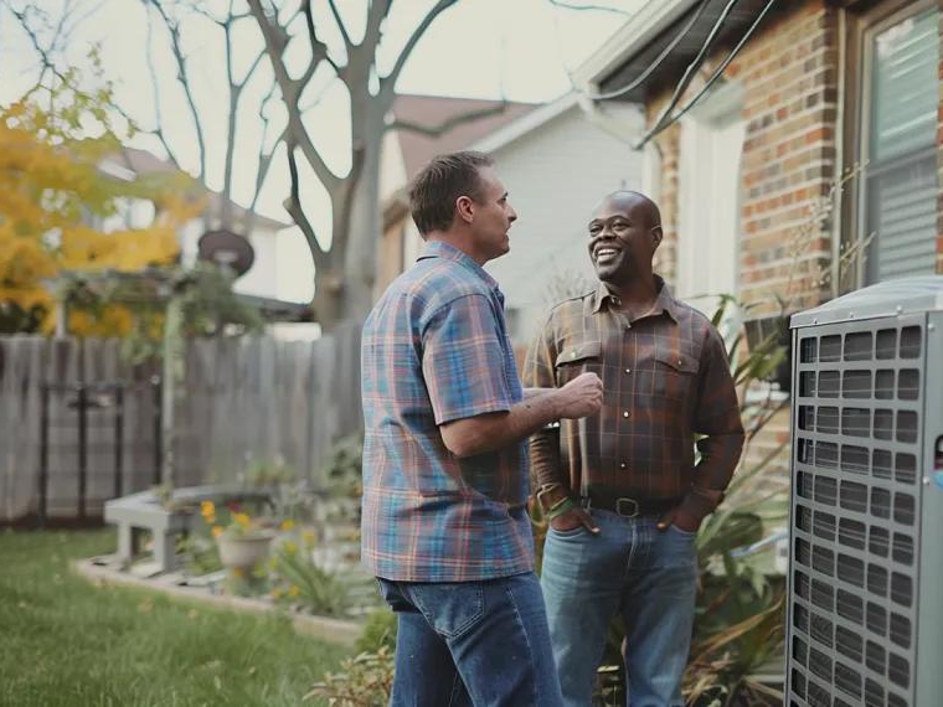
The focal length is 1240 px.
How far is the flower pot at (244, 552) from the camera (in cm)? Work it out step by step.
Edge pixels: (215, 539), (273, 539)
Physical size ≈ 34.0 cm
Size in the image = 273 − 215 = 58 px
Distance = focal length × physical size / size in the image = 1240 × 34.0 / 58 = 726.9 cm
